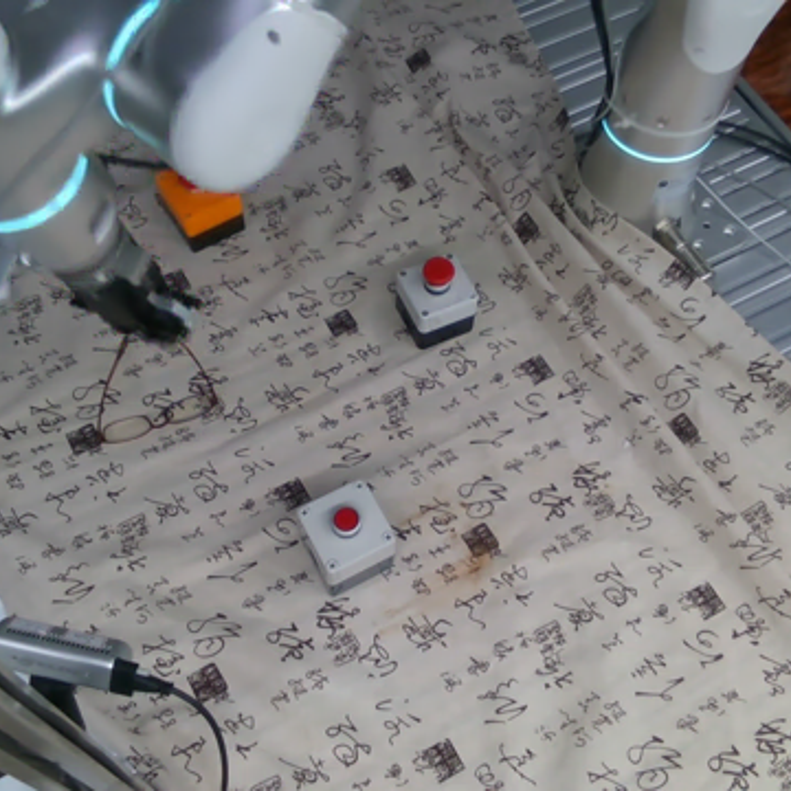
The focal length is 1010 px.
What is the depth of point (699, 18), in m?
0.897
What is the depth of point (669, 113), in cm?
101.8
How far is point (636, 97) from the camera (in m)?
1.024
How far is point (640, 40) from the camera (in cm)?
98.6
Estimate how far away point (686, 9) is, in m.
0.900
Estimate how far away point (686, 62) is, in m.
0.958
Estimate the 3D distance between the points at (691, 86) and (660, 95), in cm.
3.1
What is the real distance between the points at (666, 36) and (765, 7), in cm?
8.8
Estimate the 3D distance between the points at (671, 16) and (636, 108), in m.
0.119
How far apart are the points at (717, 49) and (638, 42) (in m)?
0.083
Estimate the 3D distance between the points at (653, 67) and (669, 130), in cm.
7.8
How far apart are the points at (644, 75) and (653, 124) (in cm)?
5.6
